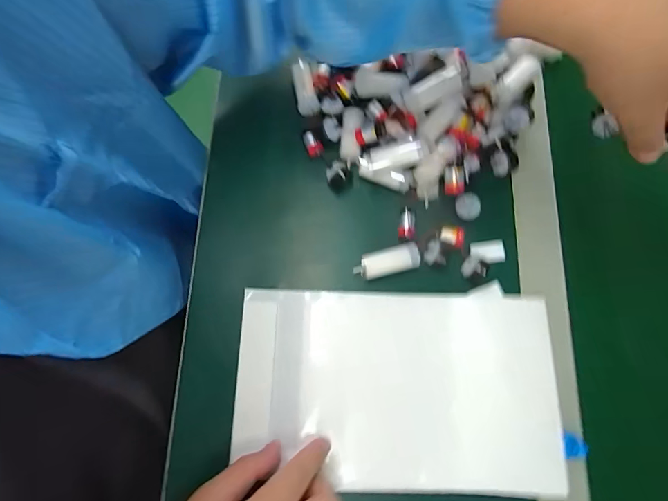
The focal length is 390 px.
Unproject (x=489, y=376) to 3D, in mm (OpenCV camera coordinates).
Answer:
(143, 116, 363)

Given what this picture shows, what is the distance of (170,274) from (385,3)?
25.6 cm

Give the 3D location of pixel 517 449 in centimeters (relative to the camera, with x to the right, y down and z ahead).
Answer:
(15.0, 16.2, 32.2)

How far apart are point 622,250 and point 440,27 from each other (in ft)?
1.604

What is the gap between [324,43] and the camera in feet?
0.944

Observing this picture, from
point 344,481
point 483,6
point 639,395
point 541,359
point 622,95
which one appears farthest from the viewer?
point 639,395

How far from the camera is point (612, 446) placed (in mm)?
494

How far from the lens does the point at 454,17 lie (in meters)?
0.230

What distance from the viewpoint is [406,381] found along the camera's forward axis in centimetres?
37.3

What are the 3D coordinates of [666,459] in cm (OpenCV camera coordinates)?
(38.6, 24.2, 45.8)

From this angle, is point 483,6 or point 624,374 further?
point 624,374

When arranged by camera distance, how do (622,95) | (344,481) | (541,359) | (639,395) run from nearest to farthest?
(622,95) → (344,481) → (541,359) → (639,395)

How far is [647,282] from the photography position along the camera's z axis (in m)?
0.545

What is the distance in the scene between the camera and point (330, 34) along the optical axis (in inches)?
11.05

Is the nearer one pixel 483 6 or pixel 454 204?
pixel 483 6

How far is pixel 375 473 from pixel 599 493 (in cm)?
33.9

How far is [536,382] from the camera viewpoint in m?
0.352

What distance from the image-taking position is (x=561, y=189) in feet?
1.930

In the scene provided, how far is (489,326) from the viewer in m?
0.381

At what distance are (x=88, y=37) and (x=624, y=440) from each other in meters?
0.662

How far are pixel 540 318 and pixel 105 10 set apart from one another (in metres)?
0.397

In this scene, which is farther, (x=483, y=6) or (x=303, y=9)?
(x=303, y=9)

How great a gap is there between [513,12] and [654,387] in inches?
20.40
